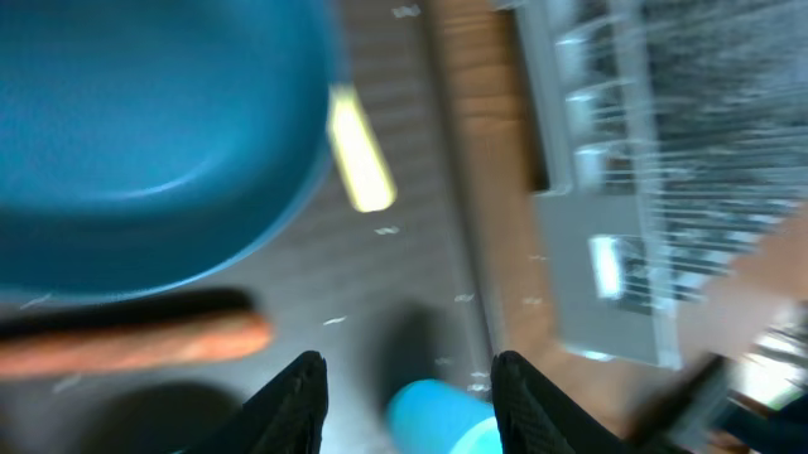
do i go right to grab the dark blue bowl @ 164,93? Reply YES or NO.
NO.
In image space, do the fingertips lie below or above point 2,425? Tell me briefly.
The fingertips appear above point 2,425 in the camera image.
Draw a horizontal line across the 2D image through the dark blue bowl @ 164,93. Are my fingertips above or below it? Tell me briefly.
In the 2D image, the fingertips are below the dark blue bowl @ 164,93.
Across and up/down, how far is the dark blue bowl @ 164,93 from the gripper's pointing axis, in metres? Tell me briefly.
Move the gripper 0.126 metres left and 0.042 metres up.
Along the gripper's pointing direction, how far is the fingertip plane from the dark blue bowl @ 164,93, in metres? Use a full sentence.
The fingertips would come level with the dark blue bowl @ 164,93 after a forward move of 0.150 metres.
